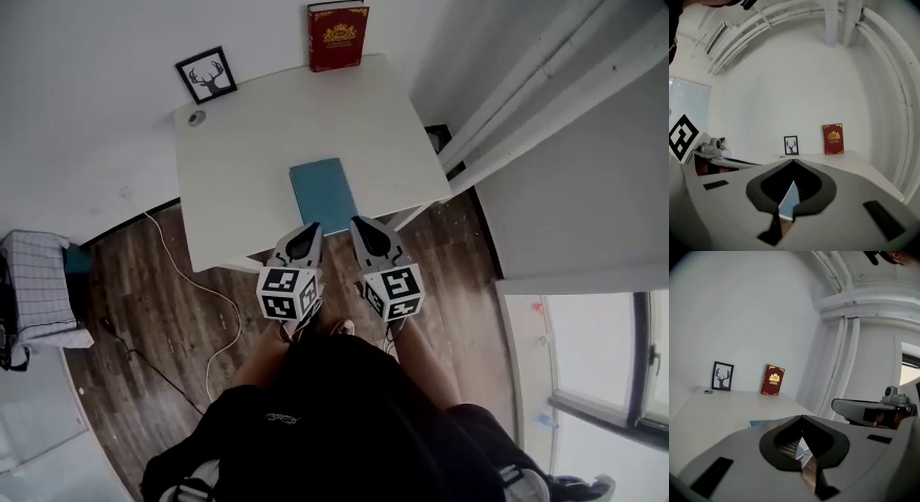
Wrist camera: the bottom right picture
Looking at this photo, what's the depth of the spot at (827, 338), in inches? 44.2 inches
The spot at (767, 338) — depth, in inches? 23.3 inches
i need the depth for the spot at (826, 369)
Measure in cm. 106.0 centimeters
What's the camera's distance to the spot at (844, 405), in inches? 4.0 inches
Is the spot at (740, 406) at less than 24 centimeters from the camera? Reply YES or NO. NO
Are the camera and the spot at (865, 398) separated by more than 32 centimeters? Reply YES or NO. YES
